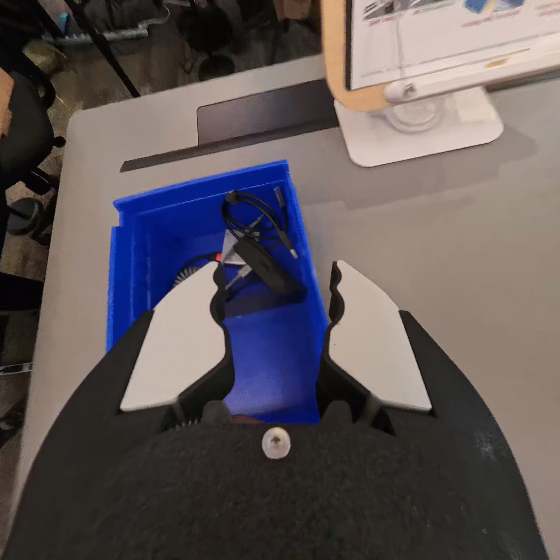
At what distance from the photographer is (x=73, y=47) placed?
1818 mm

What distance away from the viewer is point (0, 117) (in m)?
0.390

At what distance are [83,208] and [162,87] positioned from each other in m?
1.686

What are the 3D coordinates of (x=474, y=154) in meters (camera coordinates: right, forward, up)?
(0.289, 0.350, 0.187)

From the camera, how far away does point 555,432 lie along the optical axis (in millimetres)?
249

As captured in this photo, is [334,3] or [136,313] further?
[136,313]

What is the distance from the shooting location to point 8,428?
0.509 metres

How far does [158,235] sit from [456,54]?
0.393 meters

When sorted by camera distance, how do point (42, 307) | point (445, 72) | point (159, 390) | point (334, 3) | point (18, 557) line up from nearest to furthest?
point (18, 557), point (159, 390), point (334, 3), point (445, 72), point (42, 307)

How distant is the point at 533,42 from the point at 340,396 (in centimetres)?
38.2

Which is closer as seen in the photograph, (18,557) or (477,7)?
(18,557)

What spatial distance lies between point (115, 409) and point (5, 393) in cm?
170.6

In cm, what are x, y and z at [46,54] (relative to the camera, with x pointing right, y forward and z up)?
(-166.1, 167.4, 161.0)

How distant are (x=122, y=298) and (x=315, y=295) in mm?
207

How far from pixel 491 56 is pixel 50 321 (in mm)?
639

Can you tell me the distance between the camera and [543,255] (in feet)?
0.980

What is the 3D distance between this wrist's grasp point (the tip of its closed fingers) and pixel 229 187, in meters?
0.185

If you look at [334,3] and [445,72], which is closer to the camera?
[334,3]

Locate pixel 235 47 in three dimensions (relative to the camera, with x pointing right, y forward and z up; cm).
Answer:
(-30.0, 157.3, 155.7)

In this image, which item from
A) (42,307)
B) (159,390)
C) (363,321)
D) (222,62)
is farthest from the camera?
(222,62)

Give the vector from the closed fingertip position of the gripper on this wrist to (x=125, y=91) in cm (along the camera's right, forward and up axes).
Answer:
(-104.9, 145.7, 127.2)

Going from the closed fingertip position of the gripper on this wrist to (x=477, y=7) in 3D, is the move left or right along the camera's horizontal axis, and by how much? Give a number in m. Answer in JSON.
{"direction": "right", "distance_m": 0.176}

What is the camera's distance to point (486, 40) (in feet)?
0.733

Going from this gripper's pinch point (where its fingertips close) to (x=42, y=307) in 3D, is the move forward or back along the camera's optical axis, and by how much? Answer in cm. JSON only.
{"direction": "forward", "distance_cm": 22.5}

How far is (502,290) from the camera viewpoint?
0.293 m

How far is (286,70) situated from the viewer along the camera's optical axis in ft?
1.462

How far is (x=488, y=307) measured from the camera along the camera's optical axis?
11.42 inches
